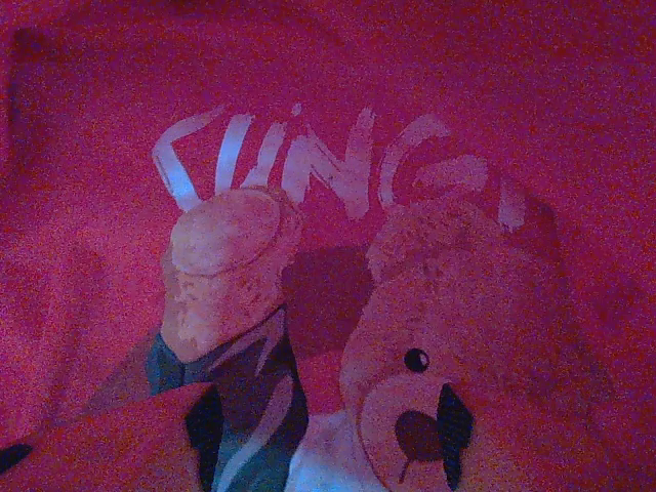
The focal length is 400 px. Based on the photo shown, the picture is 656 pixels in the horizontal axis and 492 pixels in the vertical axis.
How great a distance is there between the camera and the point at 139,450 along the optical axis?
63mm

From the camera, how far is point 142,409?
0.076m

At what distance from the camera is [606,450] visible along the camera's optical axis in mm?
62

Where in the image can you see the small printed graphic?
(410,350)

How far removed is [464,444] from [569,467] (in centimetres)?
2.1

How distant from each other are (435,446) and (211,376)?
0.072 m

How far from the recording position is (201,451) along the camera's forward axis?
0.081m

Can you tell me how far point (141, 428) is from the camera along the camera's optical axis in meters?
0.070

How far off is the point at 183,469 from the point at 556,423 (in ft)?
0.219

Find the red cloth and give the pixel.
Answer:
(328,62)

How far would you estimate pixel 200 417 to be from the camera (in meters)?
0.081

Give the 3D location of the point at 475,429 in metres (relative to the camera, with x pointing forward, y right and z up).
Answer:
(0.071, 0.026, -0.032)

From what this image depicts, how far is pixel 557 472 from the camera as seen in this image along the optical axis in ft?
0.188

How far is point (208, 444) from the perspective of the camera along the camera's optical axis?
0.086 metres

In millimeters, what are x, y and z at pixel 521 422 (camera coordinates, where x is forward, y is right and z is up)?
(70, 34, -30)
